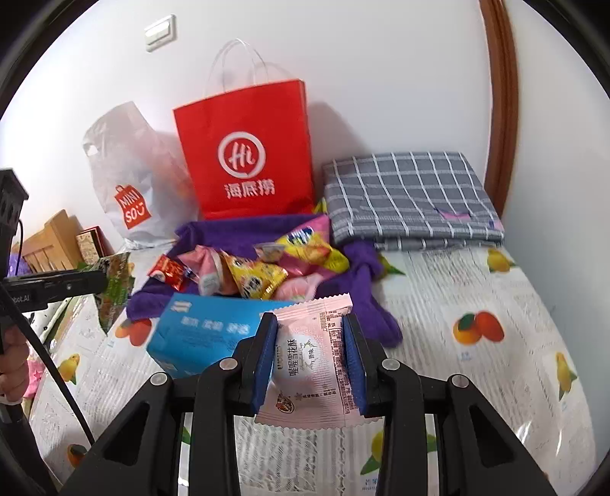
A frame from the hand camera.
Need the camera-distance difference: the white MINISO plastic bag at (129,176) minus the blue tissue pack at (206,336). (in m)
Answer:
0.129 metres
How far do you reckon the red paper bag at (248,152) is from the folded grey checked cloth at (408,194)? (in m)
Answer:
0.297 metres
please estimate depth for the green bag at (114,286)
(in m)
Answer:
0.356 metres
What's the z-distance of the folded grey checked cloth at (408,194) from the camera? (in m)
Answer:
0.402 metres
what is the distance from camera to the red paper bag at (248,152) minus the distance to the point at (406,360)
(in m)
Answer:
0.134 metres
